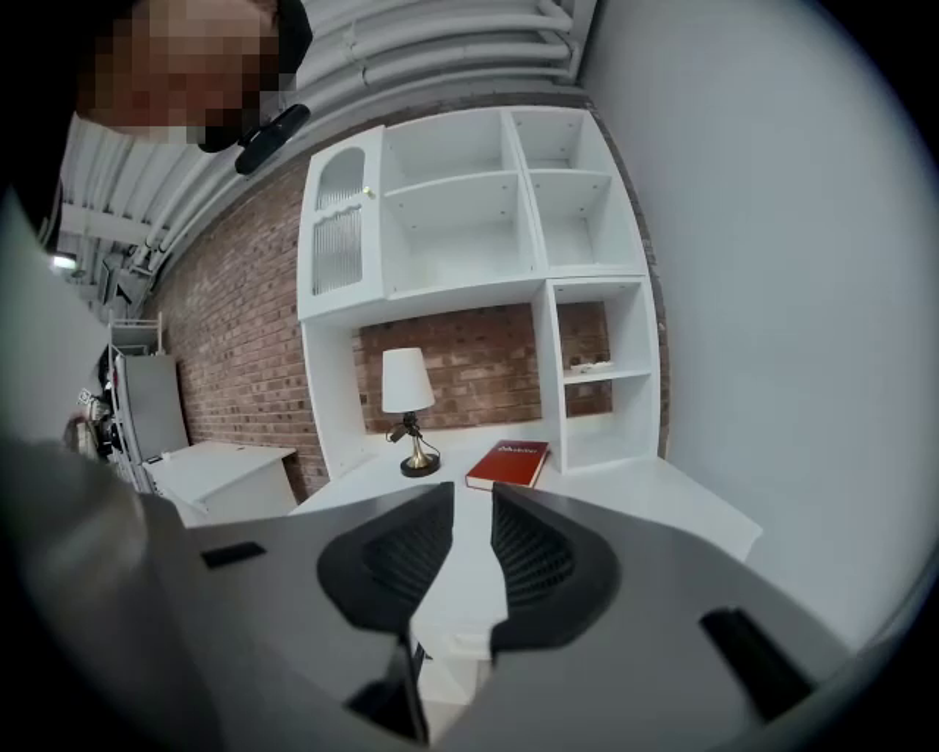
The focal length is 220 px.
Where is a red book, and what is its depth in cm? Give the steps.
Pixel: (509, 466)
Endpoints: (474, 465), (542, 465)
Size in pixels = 542 - 474 = 68 px
Actual size ≈ 18.6 cm
Distance = focal length × actual size / size in pixels = 220 × 18.6 / 68 = 60.2 cm
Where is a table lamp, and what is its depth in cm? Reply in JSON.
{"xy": [407, 395], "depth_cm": 59.6}
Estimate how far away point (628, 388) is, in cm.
62.2
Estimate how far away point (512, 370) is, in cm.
83.9
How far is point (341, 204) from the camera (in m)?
0.512
